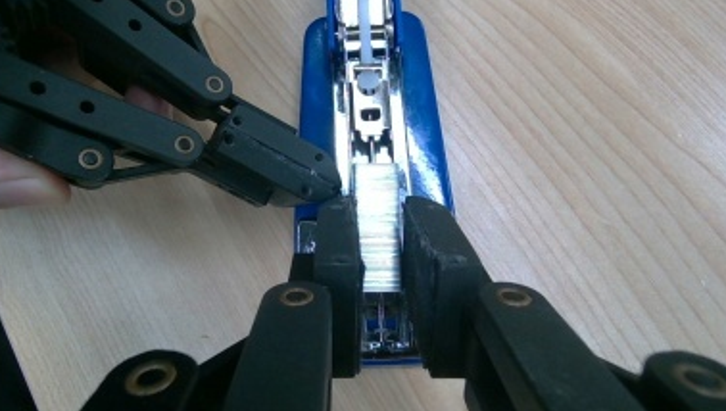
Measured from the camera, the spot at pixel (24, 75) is 8.8 cm away.
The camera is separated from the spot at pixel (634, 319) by 14.8 cm.
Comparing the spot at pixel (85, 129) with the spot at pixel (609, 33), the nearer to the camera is the spot at pixel (85, 129).
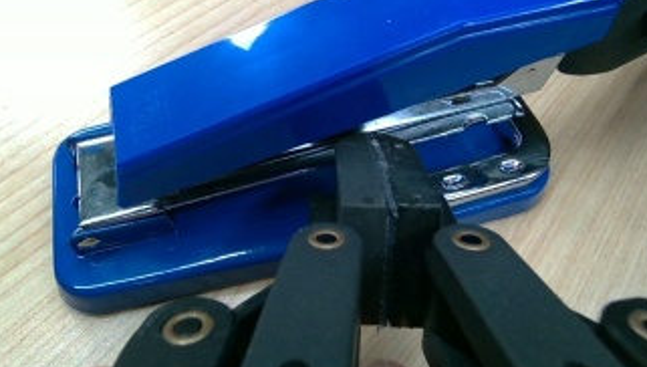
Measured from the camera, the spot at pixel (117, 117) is 9.0 cm away.
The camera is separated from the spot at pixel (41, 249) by 11.1 cm.
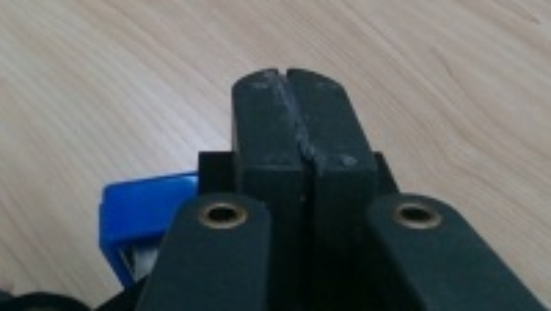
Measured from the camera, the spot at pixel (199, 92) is 29.4 cm away.
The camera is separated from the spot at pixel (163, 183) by 9.9 cm.
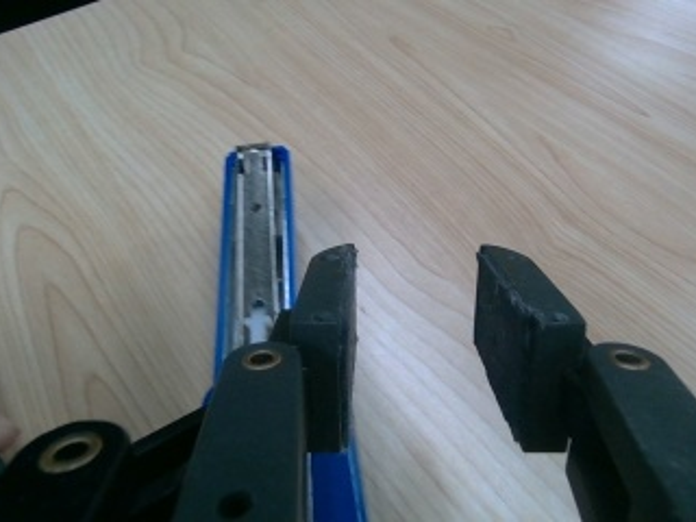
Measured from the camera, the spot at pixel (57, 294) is 20.1 cm away.
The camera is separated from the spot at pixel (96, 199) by 23.0 cm.
